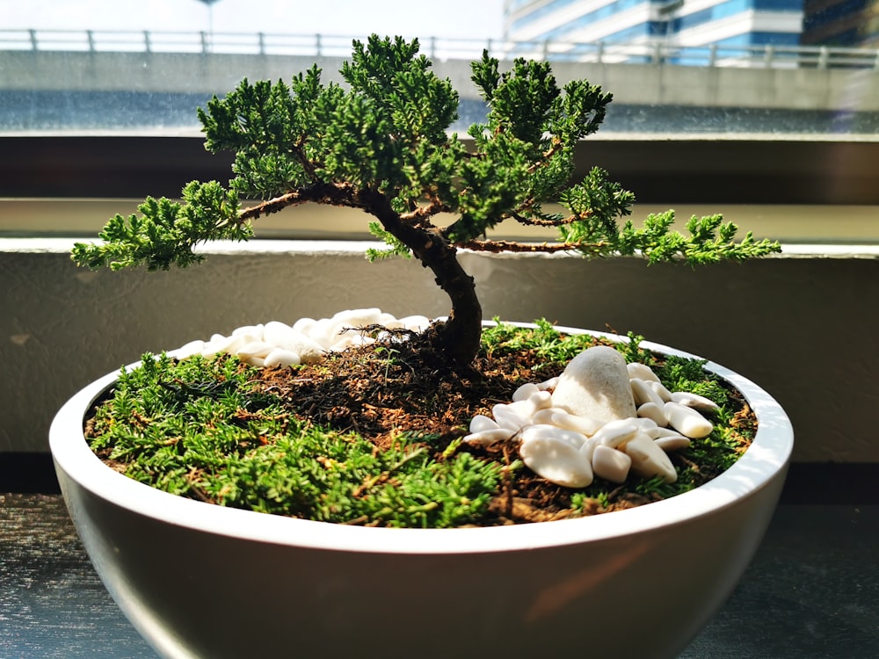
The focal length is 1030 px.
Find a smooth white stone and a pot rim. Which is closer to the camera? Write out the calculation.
Smooth white stone: pixel (596, 386), depth ≈ 46.0 cm
Pot rim: pixel (429, 542), depth ≈ 34.4 cm
Comparison: 34.4 < 46.0
Answer: pot rim
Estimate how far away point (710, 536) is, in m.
0.371
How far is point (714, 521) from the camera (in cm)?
37.0
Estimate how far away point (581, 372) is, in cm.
46.6
